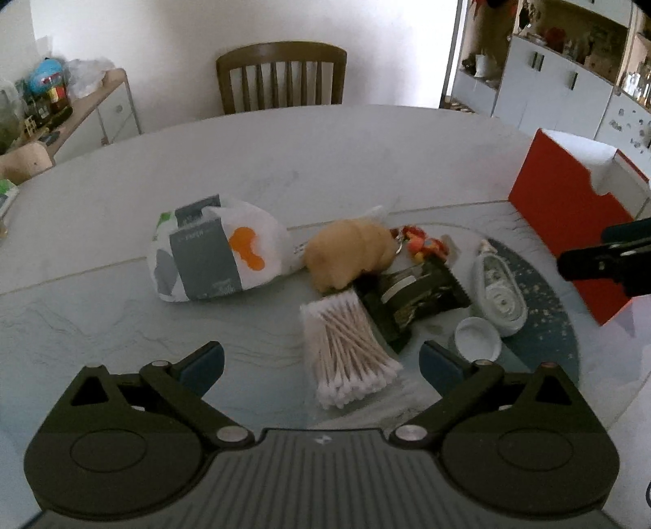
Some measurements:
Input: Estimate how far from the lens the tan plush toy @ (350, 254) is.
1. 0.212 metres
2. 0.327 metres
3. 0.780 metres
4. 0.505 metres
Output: 1.
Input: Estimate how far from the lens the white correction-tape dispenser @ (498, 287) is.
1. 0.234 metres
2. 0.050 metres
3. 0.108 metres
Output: 1.
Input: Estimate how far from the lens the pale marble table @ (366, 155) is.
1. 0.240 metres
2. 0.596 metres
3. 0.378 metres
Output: 3.
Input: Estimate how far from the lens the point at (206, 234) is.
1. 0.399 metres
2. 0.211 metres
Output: 2.
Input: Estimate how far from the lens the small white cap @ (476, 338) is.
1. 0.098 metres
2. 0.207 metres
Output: 2.
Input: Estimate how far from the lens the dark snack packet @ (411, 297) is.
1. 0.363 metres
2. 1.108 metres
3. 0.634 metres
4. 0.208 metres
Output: 4.
